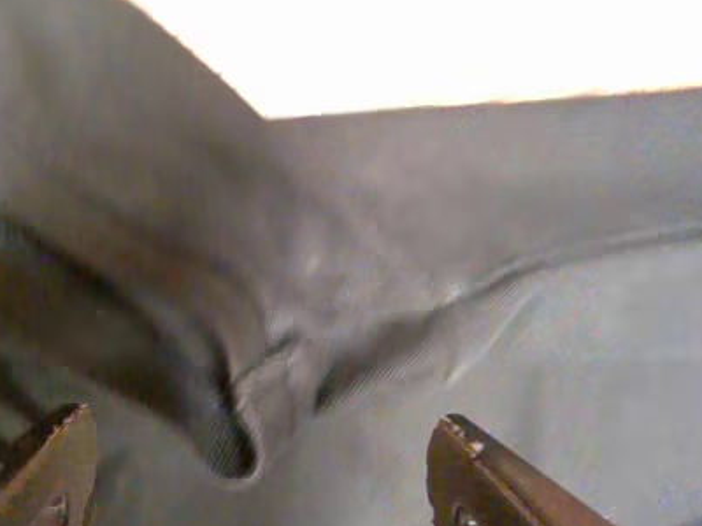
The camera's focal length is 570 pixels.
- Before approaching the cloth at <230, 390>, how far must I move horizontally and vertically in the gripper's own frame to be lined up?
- Left by 0.9 cm, then down by 3.3 cm
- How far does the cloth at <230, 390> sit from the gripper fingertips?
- Approximately 6.0 cm
